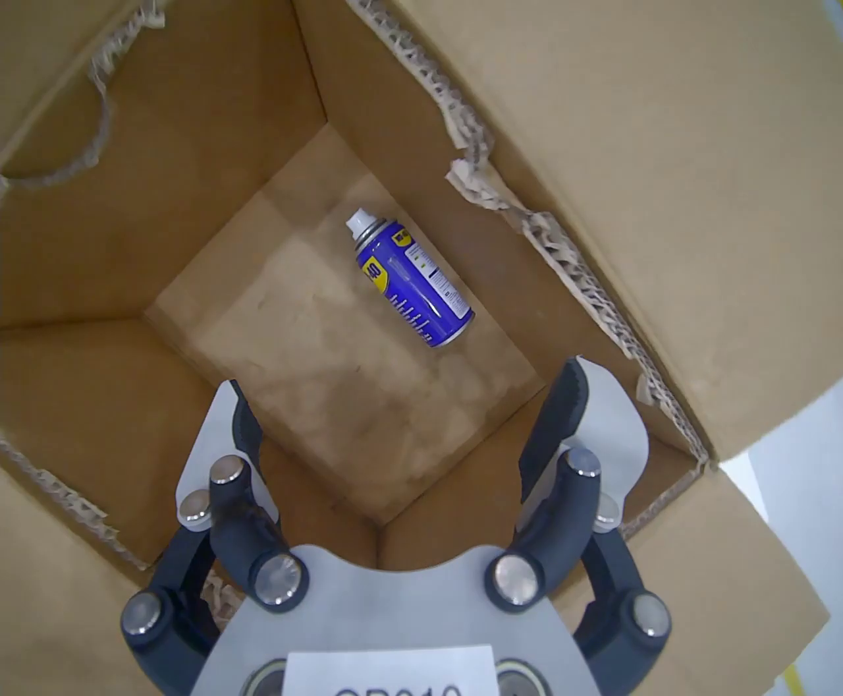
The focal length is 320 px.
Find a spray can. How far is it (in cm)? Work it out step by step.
Location: (409, 287)
Endpoints: (353, 214), (458, 335)
Apparent span = sqrt((458 - 353)^2 + (335 - 214)^2) = 160 px
Actual span ≈ 11.8 cm
Distance from the camera = focal length * actual span / apparent span = 320 * 11.8 / 160 = 23.6 cm
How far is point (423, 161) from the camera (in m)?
0.159
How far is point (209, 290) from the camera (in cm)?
25.7
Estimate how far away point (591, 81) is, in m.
0.103
